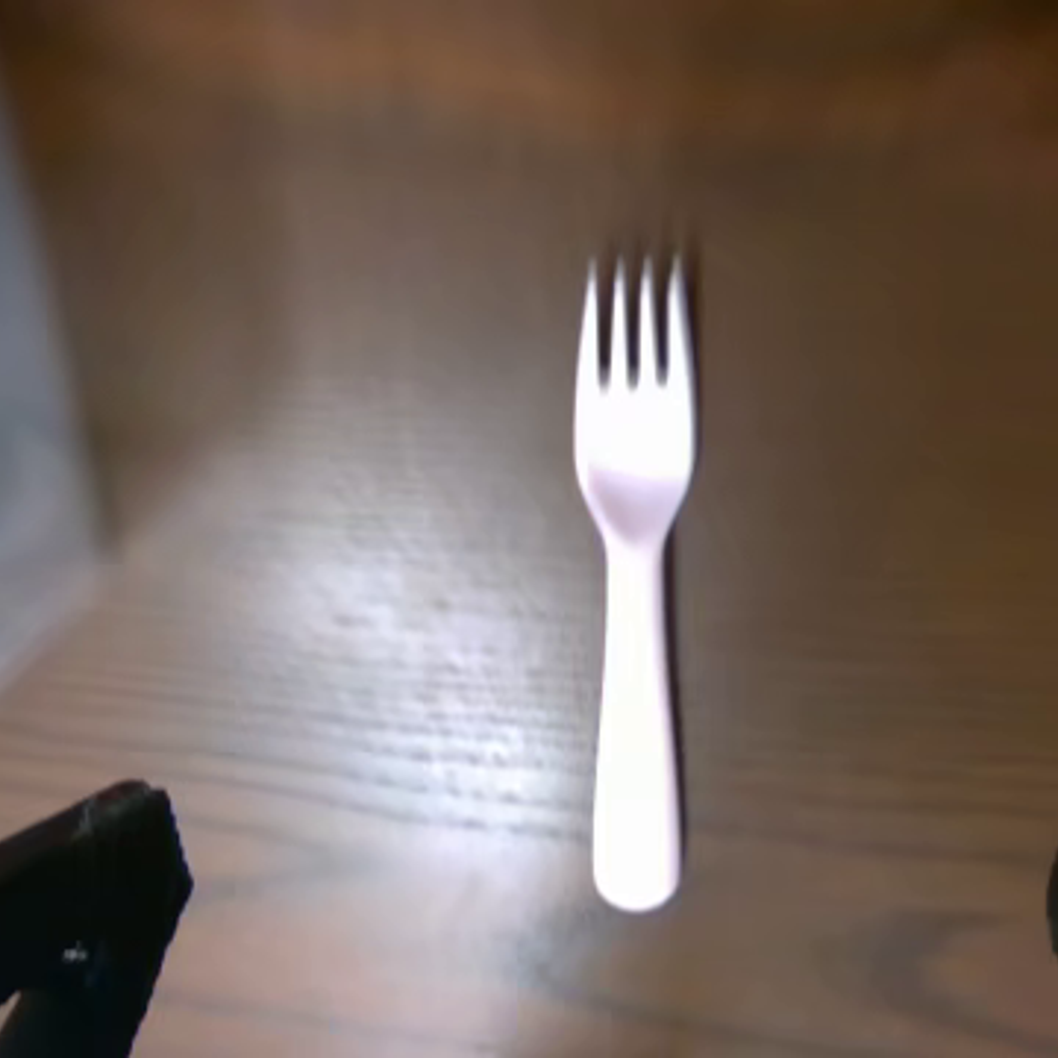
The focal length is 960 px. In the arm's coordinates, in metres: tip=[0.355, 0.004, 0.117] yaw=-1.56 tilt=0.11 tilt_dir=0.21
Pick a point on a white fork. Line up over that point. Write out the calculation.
White fork: pixel (633, 412)
Going straight down, the gripper lands at: (617, 511)
Gap right in the image ≈ 0.003 m
Gap up in the image ≈ 0.022 m
Image right, in the arm's axes = (cos(yaw), sin(yaw)) = (cos(-1.56), sin(-1.56)) = (0.011, -1.000)
Image up, in the arm's axes = (-sin(yaw), cos(yaw)) = (1.000, 0.011)
Move = gap right · image right + gap up · image up = 0.003 · (0.011, -1.000) + 0.022 · (1.000, 0.011) = (0.022, -0.003) m
New position = tip + move = (0.355, 0.004) + (0.022, -0.003) = (0.377, 0.001) m
Length of the move = √(0.022² + (-0.003)²) = 0.022 m
Already lined up (within 0.02 m)? 0.022 ≥ 0.02, so no
